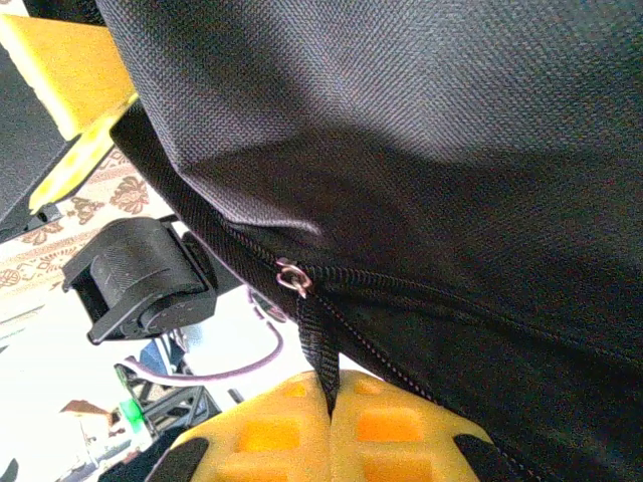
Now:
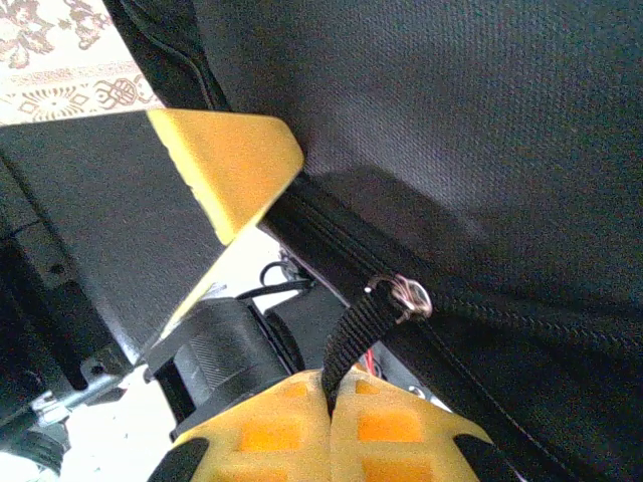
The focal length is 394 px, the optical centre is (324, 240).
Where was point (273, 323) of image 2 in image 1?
[188, 243]
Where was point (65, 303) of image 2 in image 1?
out of view
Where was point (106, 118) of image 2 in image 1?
moved
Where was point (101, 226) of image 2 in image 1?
out of view
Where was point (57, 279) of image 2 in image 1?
out of view
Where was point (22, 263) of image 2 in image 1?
out of view
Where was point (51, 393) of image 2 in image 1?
out of view
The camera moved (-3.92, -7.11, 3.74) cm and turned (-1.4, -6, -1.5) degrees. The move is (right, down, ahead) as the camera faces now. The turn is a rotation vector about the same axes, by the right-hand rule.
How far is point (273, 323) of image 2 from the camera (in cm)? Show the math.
Match in image 1: (188, 243)
Lens distortion: small
With the camera's turn undone = (188, 243) rotated by (1.4, 6, 1.5) degrees = (233, 230)
Shift in y = 230 - 323 = -93 px
Pixels from centre = 230 - 240 = -10 px
Depth = (focal length · move down - pixels from centre · move ahead) / shift = (394 · (-7.11) - (-10) · 3.74) / (-93) = (-2801.34 - (-37.4)) / (-93) = -2763.94 / (-93) = 29.7 cm
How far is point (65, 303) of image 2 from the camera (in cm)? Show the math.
Match in image 1: out of view, so can't triangulate
Depth by eye ≈ 9.6 cm
